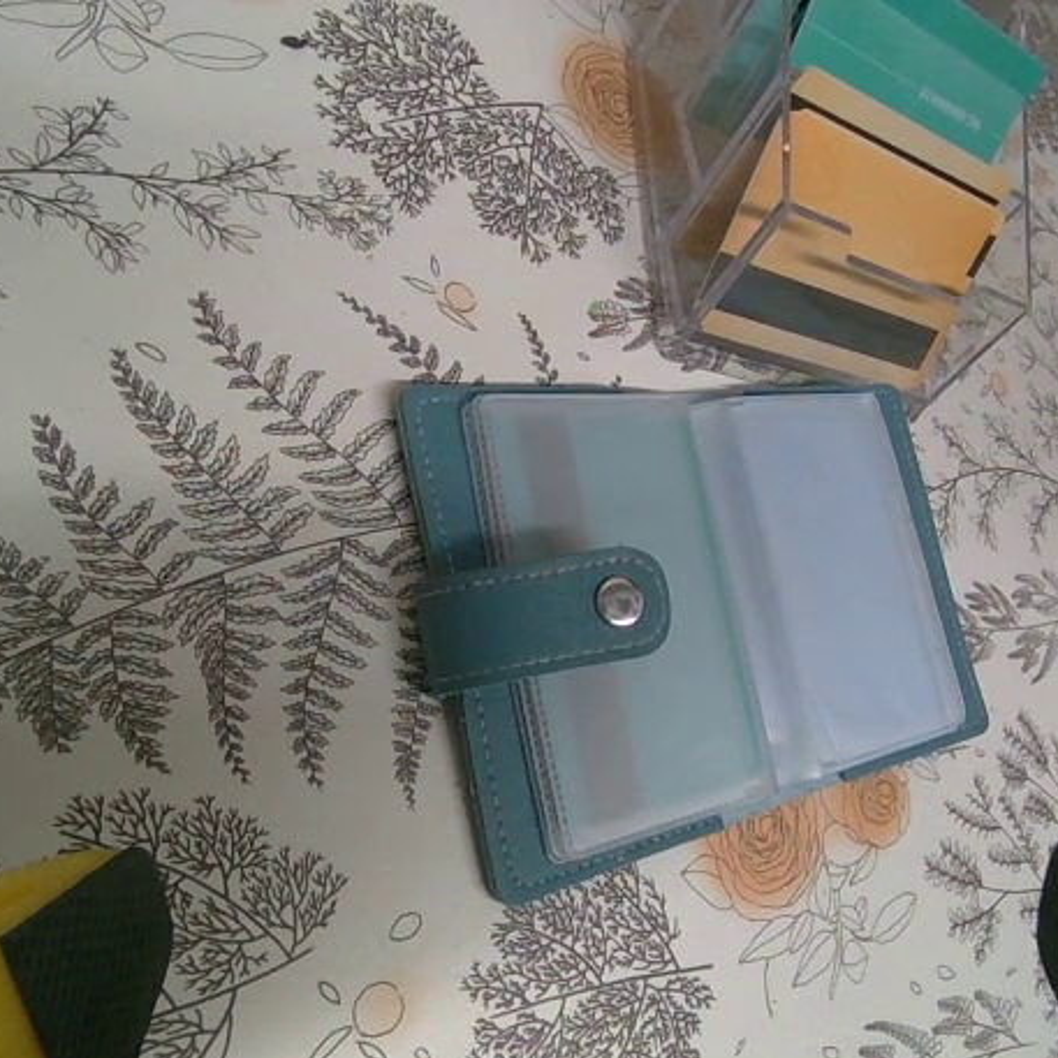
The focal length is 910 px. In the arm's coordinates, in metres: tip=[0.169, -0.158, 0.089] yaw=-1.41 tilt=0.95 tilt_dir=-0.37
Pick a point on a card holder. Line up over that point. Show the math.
Card holder: at (695, 626)
Where the gripper would land: (338, 879)
Error right in the image ≈ 0.074 m
Error up in the image ≈ 0.052 m
Image right, in the arm's axes = (cos(yaw), sin(yaw)) = (cos(-1.41), sin(-1.41)) = (0.160, -0.987)
Image up, in the arm's axes = (-sin(yaw), cos(yaw)) = (0.987, 0.160)
Move = error right * image right + error up * image up = 0.074 * (0.160, -0.987) + 0.052 * (0.987, 0.160) = (0.063, -0.065) m
Goal = tip + move = (0.169, -0.158) + (0.063, -0.065) = (0.232, -0.223) m
Length of the move = sqrt(0.063^2 + (-0.065)^2) = 0.091 m
Already lined up (within 0.02 m)? 0.091 >= 0.02, so no
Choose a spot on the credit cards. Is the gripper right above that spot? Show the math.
Credit cards: at (864, 221)
Where the gripper would land: (338, 879)
Error right in the image ≈ 0.113 m
Error up in the image ≈ 0.159 m
Image right, in the arm's axes = (cos(yaw), sin(yaw)) = (cos(-1.41), sin(-1.41)) = (0.160, -0.987)
Image up, in the arm's axes = (-sin(yaw), cos(yaw)) = (0.987, 0.160)
Move = error right * image right + error up * image up = 0.113 * (0.160, -0.987) + 0.159 * (0.987, 0.160) = (0.175, -0.086) m
Goal = tip + move = (0.169, -0.158) + (0.175, -0.086) = (0.344, -0.244) m
Length of the move = sqrt(0.175^2 + (-0.086)^2) = 0.195 m
Lined up (within 0.02 m)? 0.195 >= 0.02, so no
